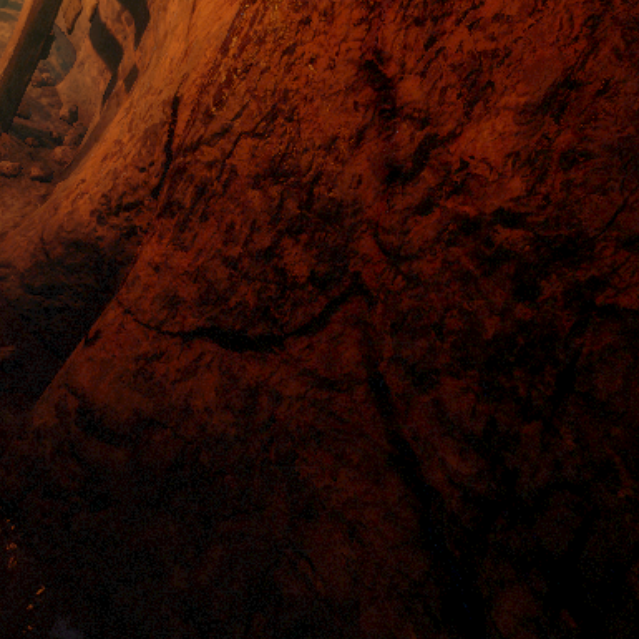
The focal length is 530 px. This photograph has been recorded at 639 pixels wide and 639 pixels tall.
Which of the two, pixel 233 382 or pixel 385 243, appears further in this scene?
pixel 233 382

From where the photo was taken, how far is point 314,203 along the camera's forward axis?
6.61 ft

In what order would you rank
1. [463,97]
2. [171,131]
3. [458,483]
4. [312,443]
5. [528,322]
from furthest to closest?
[171,131] → [312,443] → [458,483] → [463,97] → [528,322]

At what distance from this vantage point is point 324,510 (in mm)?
2066

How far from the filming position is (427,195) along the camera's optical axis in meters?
1.65

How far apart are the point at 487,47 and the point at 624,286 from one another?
751 millimetres

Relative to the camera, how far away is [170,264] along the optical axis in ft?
8.06

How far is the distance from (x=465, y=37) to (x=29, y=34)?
13.3ft

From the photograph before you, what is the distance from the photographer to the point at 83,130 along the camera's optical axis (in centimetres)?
534

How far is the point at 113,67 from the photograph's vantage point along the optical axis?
5035mm

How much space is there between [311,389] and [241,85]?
4.47 ft

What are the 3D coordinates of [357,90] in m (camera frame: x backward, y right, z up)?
(-1.87, 0.14, 0.84)

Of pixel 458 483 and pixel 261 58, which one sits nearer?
pixel 458 483

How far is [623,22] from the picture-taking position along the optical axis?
3.98 feet

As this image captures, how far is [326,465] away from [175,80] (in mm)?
2291

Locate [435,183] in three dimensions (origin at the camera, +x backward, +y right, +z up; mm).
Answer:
(-1623, 345, 420)

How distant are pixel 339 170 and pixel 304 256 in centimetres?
36

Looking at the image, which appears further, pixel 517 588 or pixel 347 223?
pixel 347 223

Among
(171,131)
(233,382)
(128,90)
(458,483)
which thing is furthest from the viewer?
(128,90)

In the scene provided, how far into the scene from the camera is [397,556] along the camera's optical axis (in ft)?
6.15

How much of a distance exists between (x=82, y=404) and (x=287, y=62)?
183 centimetres

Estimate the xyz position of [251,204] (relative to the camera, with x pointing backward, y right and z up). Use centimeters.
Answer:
(-221, -30, 49)

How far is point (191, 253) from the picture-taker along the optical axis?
240 centimetres
